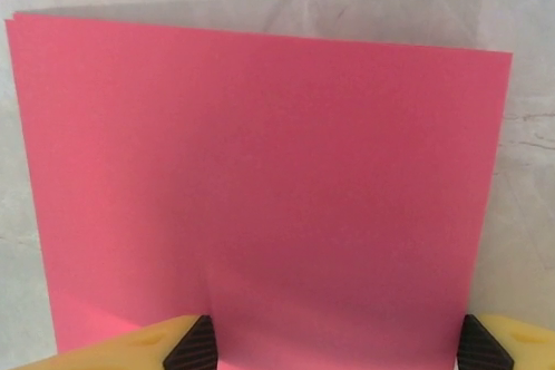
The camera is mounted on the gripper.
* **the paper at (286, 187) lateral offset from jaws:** left 0.010 m
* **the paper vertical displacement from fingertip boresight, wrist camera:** up 0.032 m
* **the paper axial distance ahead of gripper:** 0.007 m
